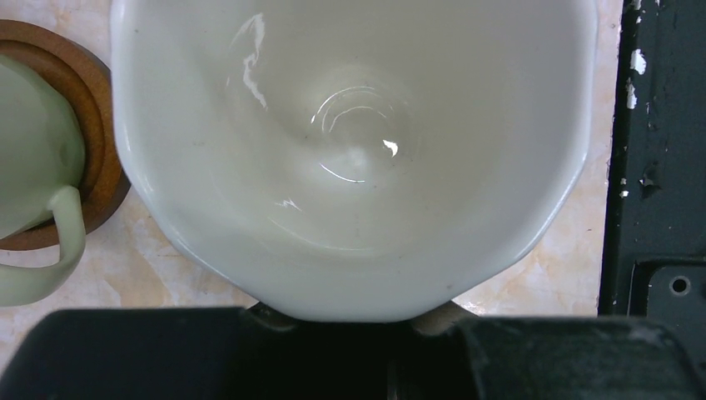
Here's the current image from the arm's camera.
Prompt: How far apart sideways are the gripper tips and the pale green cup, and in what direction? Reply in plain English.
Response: With respect to the gripper tips, the lateral displacement of the pale green cup is 129 mm to the left.

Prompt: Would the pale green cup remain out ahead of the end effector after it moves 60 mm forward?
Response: No.

